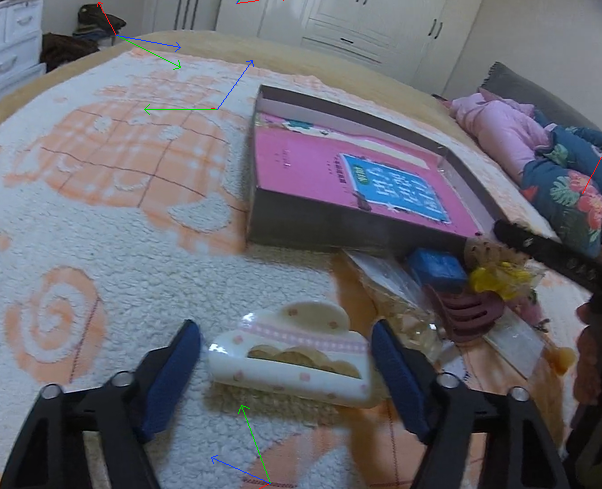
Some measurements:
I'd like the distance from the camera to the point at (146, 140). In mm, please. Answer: 204 millimeters.
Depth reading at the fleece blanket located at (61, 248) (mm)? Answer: 110 millimeters.
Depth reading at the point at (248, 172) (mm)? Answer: 215 millimeters.
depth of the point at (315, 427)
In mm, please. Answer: 98 millimeters.
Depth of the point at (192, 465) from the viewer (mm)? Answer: 72 millimeters.
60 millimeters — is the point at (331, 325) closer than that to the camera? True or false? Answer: False.
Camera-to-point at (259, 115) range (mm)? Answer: 300 millimeters.
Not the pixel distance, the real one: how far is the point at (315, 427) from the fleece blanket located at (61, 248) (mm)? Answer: 161 millimeters.
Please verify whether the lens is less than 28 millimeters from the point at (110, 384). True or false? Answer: False.
